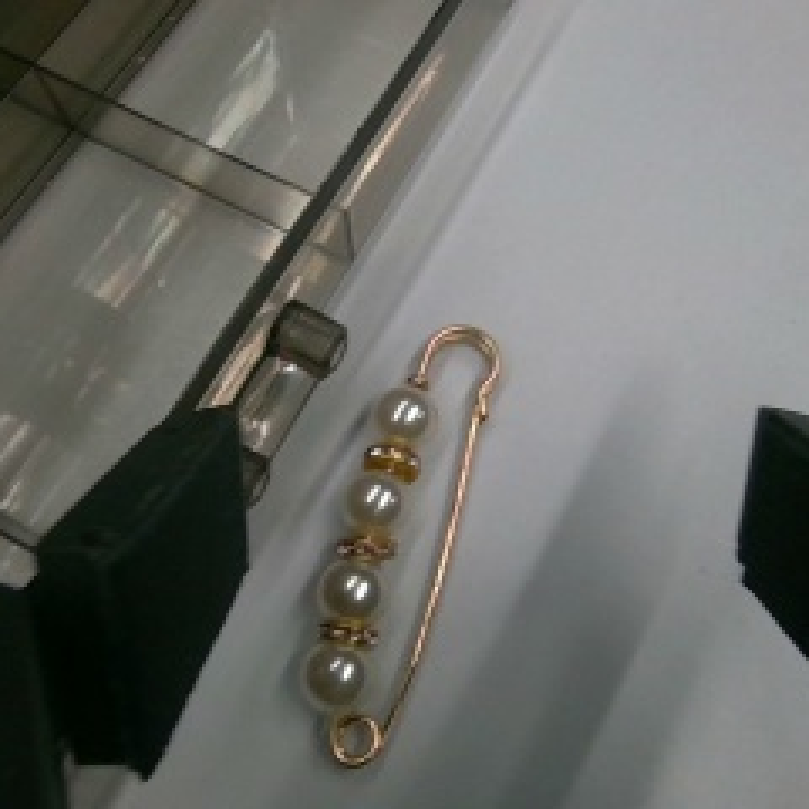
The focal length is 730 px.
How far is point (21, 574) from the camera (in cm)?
12.7
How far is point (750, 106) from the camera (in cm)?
15.8
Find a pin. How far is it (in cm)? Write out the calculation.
Position in the image: (402, 412)
Edge pixels: (334, 752), (456, 324)
Span in pixels = √((456 − 334)² + (752 − 324)²) = 445 px
True span ≈ 7.8 cm
Distance = focal length × true span ÷ span in pixels = 730 × 7.8 ÷ 445 = 12.8 cm
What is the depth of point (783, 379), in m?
0.139
